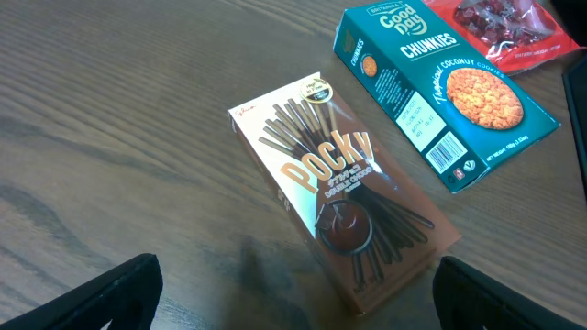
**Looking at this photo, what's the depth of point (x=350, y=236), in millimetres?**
165 millimetres or so.

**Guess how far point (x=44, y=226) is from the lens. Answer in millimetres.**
It's about 172 millimetres away.

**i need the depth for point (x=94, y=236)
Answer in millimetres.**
Its depth is about 173 millimetres.

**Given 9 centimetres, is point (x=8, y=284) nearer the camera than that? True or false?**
false

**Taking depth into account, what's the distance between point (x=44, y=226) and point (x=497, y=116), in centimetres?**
29 centimetres

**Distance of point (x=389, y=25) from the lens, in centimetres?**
It's about 23 centimetres away.

